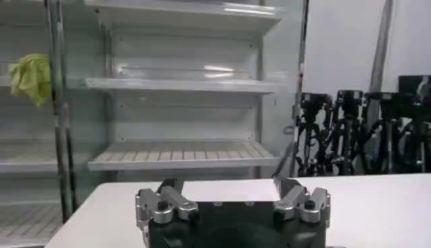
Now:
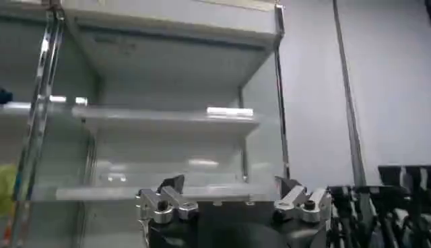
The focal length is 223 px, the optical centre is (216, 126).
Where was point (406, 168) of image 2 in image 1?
[428, 78]
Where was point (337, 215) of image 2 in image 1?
[342, 117]
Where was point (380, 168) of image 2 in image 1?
[400, 77]
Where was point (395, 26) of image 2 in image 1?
out of view
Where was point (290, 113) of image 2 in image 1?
[316, 11]
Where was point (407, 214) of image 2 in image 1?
[410, 120]
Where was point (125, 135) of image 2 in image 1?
[140, 30]
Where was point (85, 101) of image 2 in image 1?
out of view
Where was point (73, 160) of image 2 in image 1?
[94, 54]
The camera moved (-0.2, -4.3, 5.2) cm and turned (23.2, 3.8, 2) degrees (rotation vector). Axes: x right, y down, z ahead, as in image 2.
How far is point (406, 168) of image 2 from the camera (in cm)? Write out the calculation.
Match in image 1: (428, 78)
Lens distortion: small
Corrected for the turn = (428, 78) rotated by (-23.2, -3.8, -2) degrees = (400, 163)
Shift in x = 400 - 406 = -6 px, too small to triangulate
Depth: about 168.1 cm
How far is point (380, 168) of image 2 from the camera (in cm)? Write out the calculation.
Match in image 1: (400, 77)
Lens distortion: small
Corrected for the turn = (400, 77) rotated by (-23.2, -3.8, -2) degrees = (375, 163)
Shift in x = 375 - 380 = -5 px, too small to triangulate
Depth: about 191.1 cm
